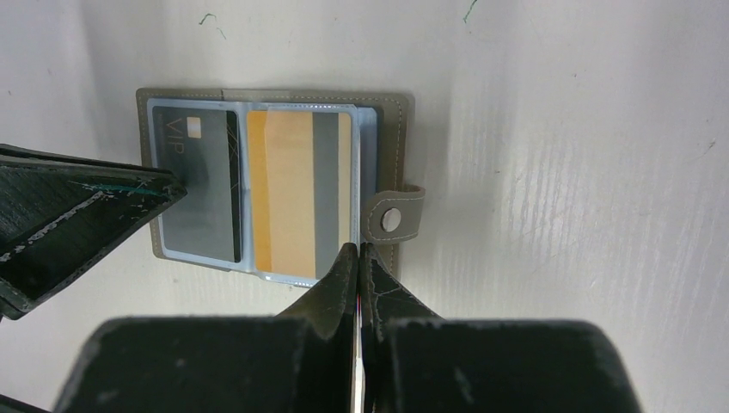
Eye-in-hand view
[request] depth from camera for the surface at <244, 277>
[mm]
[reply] Estimated at 225mm.
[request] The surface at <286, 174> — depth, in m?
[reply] Looks like 0.185m.
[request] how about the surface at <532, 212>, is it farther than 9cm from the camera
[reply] Yep.
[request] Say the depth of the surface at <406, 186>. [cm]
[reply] Estimated at 18.1cm.
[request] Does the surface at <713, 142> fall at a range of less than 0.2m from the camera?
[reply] Yep.
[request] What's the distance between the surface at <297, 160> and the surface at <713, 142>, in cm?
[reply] Roughly 17.1cm in a straight line.
